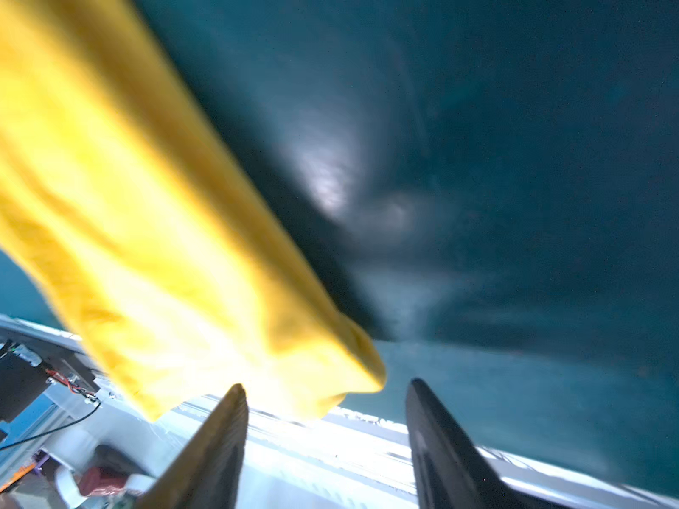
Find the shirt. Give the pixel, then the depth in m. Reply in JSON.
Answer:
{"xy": [110, 198], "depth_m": 0.084}

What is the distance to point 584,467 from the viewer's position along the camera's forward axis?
12.1 cm

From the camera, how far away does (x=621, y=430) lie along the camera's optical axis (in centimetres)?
10.4

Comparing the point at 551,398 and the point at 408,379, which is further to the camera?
the point at 408,379

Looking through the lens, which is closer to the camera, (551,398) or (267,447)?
(551,398)

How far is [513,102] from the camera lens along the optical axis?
0.06 metres

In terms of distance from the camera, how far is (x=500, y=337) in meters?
0.10

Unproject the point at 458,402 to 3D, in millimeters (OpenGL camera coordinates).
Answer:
(48, -56, -123)

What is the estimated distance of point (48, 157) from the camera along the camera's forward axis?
0.08m

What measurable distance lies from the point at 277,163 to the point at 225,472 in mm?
83

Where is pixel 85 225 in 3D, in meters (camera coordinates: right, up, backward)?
(-0.088, 0.010, -0.091)

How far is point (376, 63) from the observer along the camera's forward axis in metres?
0.06

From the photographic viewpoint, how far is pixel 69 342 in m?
0.28

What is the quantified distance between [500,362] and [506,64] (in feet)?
0.28

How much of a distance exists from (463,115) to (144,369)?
0.17 metres

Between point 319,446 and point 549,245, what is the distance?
0.19 m

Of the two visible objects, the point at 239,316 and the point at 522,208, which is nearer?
the point at 522,208

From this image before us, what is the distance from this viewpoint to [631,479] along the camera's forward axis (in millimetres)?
117
